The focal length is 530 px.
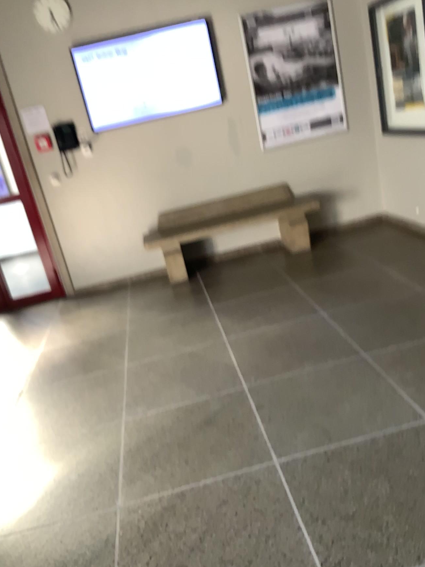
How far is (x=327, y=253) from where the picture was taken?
189 inches

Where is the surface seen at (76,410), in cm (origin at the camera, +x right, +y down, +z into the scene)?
(-78, 73, 302)

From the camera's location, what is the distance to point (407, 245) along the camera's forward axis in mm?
4534

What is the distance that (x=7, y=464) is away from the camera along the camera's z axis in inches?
105

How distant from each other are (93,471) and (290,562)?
1067 millimetres

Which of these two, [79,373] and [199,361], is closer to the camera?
[199,361]

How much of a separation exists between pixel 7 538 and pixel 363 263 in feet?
10.6

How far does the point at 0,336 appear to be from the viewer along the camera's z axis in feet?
15.1

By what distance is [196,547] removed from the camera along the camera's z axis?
74.7 inches

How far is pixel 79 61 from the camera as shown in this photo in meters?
4.69

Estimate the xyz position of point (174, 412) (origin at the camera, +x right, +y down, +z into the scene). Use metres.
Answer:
(-0.20, 0.68, 2.77)

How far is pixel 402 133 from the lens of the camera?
4.60m

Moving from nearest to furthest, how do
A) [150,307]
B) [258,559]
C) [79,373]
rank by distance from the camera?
[258,559] → [79,373] → [150,307]

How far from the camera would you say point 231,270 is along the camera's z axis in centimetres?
491

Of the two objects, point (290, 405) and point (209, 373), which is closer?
point (290, 405)

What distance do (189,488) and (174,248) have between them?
299 cm

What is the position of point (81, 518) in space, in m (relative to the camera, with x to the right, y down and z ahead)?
(-0.54, 0.97, 2.18)

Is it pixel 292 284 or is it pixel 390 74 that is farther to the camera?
pixel 390 74

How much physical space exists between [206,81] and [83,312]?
95.7 inches

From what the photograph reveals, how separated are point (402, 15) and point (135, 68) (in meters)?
2.29

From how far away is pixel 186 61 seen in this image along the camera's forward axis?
15.9ft

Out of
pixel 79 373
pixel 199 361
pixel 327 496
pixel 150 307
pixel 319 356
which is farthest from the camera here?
pixel 150 307

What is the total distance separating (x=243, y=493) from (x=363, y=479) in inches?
18.6
